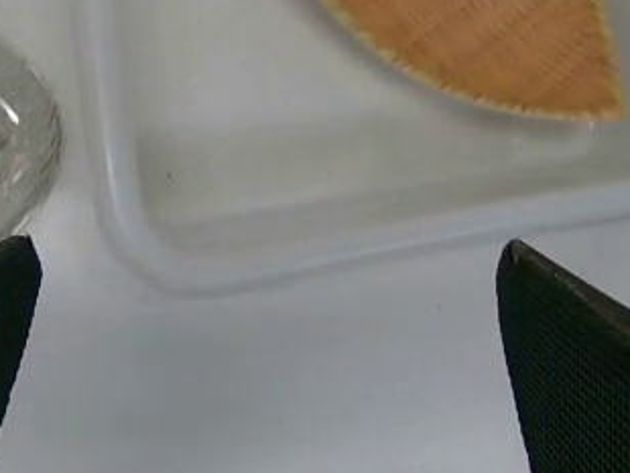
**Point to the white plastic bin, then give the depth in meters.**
(255, 256), 0.334 m

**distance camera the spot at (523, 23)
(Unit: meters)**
It's 0.517 m away.

